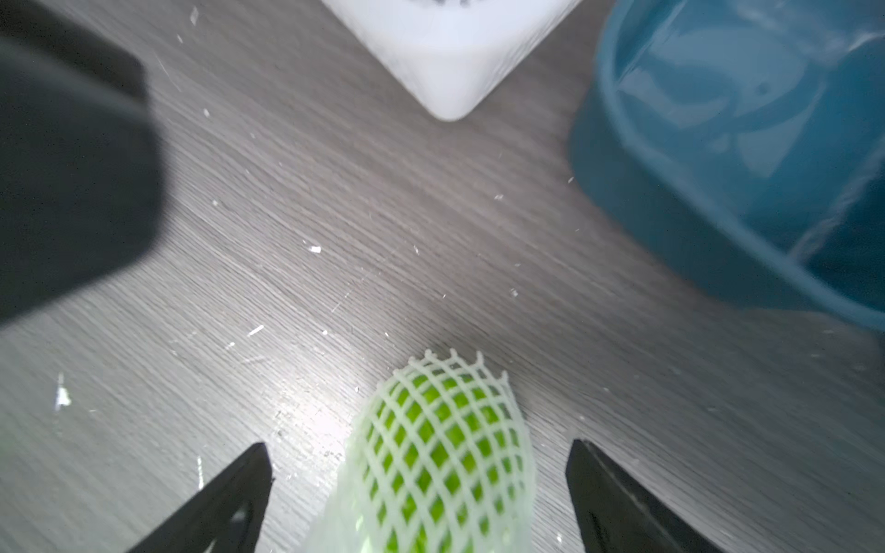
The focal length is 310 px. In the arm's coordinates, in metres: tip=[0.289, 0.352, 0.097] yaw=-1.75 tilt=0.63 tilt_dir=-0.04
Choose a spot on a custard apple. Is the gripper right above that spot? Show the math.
Custard apple: at (445, 450)
Where the gripper would land: (435, 429)
Gap right in the picture ≈ 0.003 m
Gap up in the picture ≈ -0.008 m
Picture right, in the arm's axes = (cos(yaw), sin(yaw)) = (cos(-1.75), sin(-1.75)) = (-0.178, -0.984)
Picture up, in the arm's axes = (-sin(yaw), cos(yaw)) = (0.984, -0.178)
Move = gap right × picture right + gap up × picture up = 0.003 × (-0.178, -0.984) + (-0.008) × (0.984, -0.178) = (-0.008, -0.002) m
Target = tip + move = (0.289, 0.352) + (-0.008, -0.002) = (0.281, 0.350) m
Distance to move = √((-0.008)² + (-0.002)²) = 0.008 m
Lined up (within 0.02 m)? 0.008 < 0.02, so yes
